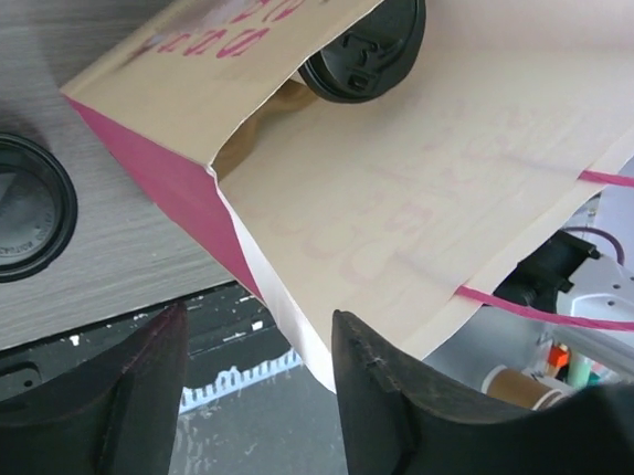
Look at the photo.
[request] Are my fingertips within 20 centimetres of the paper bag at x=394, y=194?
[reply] Yep.
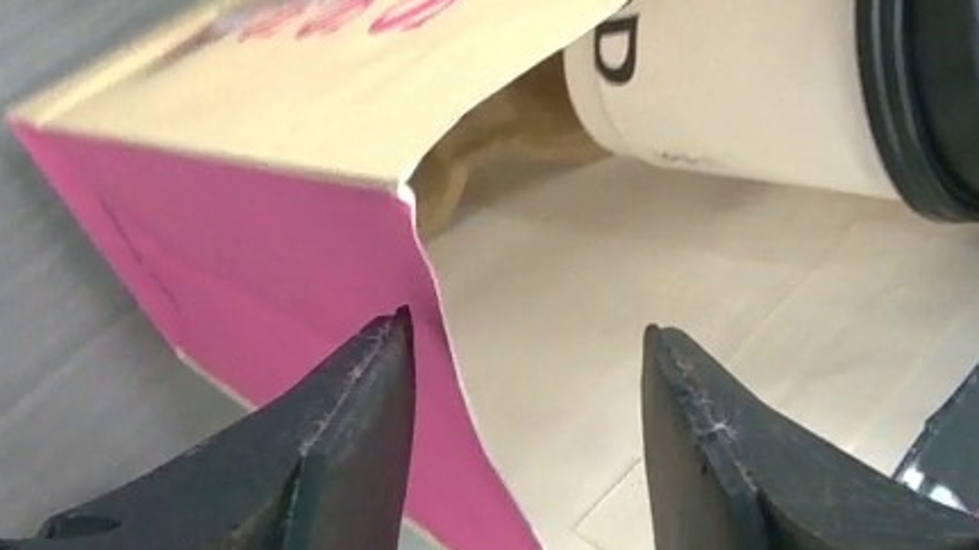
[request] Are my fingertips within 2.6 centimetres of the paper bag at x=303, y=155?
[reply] Nope.
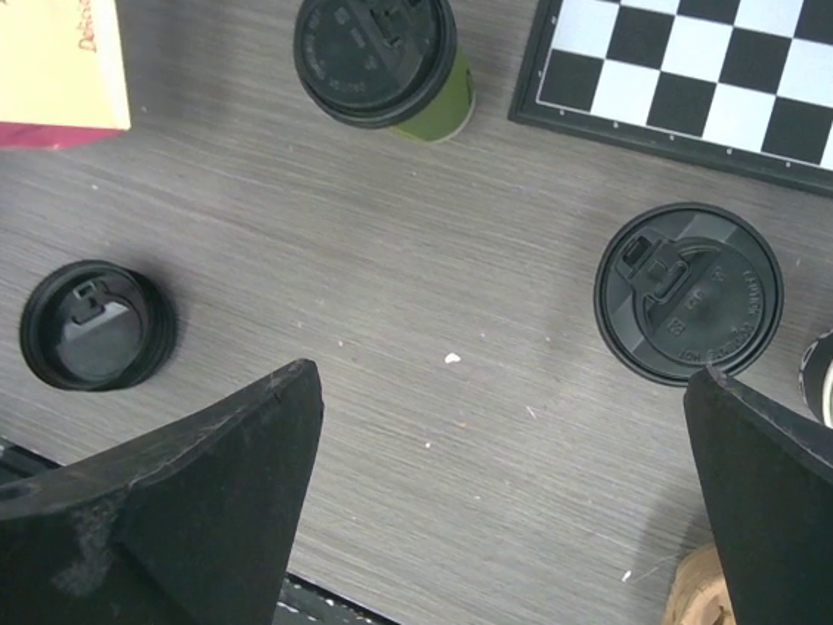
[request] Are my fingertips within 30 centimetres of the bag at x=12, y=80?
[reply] Nope.
